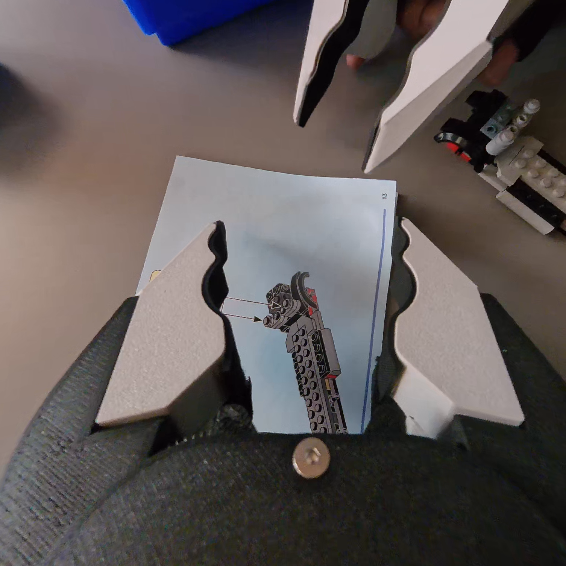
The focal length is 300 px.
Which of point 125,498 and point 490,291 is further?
point 490,291

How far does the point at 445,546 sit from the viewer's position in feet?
0.142

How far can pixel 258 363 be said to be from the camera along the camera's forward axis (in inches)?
6.07

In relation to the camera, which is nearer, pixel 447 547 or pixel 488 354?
pixel 447 547

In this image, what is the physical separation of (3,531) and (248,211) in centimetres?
13.7

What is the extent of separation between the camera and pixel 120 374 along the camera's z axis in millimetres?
74

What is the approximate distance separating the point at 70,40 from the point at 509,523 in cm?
28.2

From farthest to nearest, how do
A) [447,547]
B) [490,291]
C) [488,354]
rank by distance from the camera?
[490,291]
[488,354]
[447,547]

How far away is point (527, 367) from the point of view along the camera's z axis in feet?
0.216

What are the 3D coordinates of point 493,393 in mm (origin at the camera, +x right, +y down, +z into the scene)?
(45, 23, 62)

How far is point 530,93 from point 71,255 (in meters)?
0.283

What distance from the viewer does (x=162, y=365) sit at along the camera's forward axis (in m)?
0.075

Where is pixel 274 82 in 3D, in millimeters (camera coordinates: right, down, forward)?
(-4, -123, 175)

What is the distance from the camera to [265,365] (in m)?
0.154

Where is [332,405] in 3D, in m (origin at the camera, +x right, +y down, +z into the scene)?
(0.025, 0.057, 0.149)

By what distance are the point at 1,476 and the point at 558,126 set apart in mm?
340

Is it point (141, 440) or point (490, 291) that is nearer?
point (141, 440)

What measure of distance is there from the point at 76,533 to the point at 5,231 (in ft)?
0.585

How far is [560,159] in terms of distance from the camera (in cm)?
15.9

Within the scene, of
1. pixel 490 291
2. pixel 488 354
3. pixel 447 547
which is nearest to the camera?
pixel 447 547

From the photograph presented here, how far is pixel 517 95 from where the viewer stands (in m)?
0.165

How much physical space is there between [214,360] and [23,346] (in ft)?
0.457

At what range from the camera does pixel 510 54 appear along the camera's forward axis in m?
0.110
